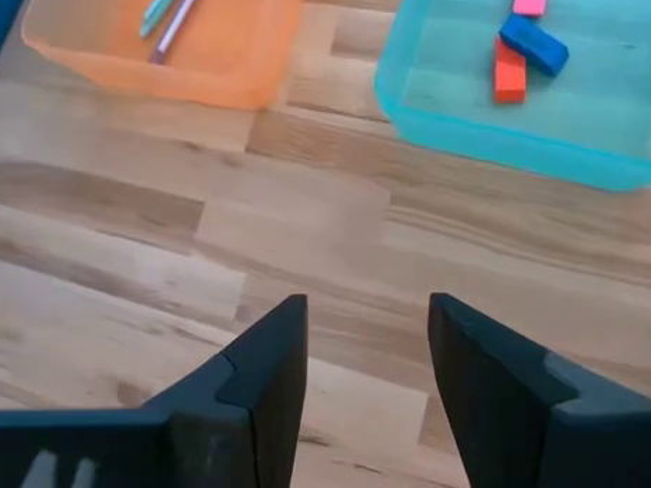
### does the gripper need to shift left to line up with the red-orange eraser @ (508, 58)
No

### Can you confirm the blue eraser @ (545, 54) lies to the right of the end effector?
Yes

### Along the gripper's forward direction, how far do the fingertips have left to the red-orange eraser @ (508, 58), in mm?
250 millimeters

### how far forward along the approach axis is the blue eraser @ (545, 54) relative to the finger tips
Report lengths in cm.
24 centimeters

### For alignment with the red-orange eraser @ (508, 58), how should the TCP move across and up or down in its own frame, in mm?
Right: 114 millimeters; up: 59 millimeters

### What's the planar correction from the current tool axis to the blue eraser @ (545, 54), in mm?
Right: 136 millimeters; up: 62 millimeters

